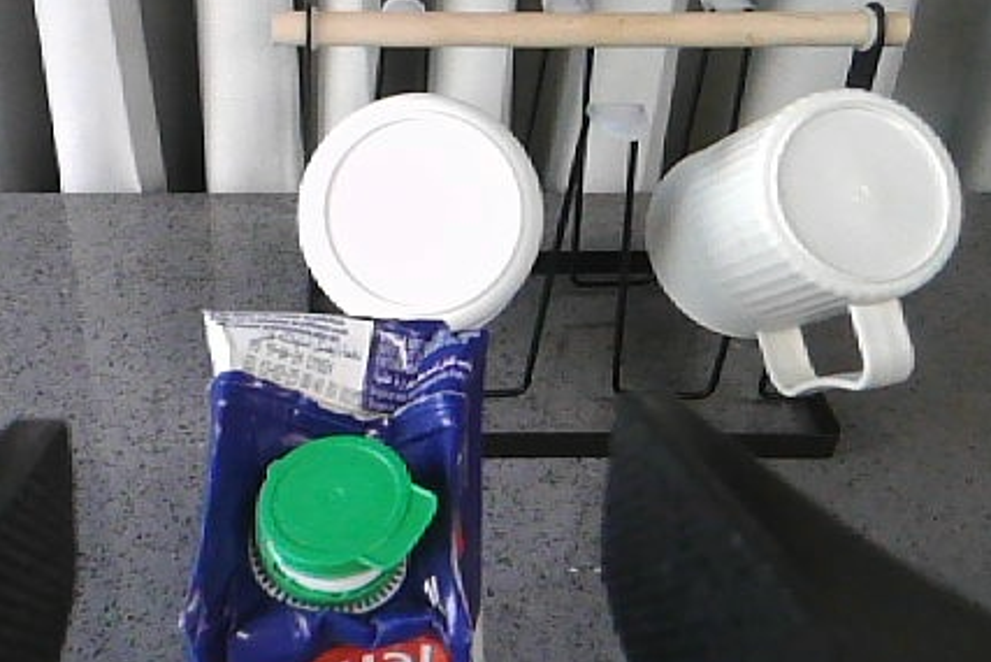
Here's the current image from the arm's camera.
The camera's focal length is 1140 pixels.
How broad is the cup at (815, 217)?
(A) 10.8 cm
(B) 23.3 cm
(A)
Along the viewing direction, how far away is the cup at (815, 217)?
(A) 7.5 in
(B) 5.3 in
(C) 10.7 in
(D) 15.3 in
(D)
